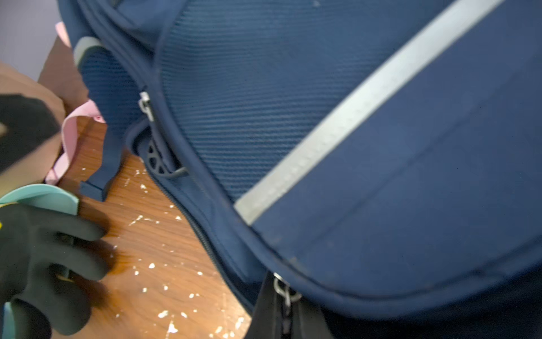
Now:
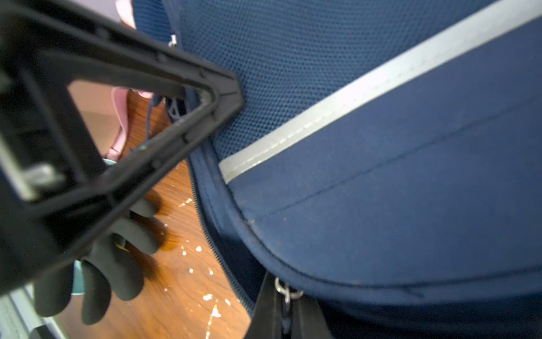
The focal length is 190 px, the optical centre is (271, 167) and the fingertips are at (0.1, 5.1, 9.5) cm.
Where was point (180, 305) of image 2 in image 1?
[134, 328]
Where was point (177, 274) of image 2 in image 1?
[130, 297]
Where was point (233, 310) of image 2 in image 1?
[190, 321]
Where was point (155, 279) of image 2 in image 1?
[104, 307]
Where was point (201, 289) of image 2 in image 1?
[156, 308]
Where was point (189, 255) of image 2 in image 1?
[142, 274]
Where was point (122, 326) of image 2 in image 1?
out of view
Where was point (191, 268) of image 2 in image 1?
[145, 287]
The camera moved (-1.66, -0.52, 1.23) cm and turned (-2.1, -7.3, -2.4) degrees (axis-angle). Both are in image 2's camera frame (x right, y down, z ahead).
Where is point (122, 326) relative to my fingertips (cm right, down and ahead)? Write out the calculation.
Match in image 1: out of view, so can't triangulate
Depth by eye ~ 22.7 cm
Right of the camera ~ -17.9 cm
Down from the camera ~ 17.8 cm
From the fingertips = (right, down, depth) - fingertips = (-17.9, 17.8, 22.7) - (0.1, 5.1, 9.5) = (-18.0, 12.7, 13.2) cm
If I closed now, would that point be between the fingertips? no
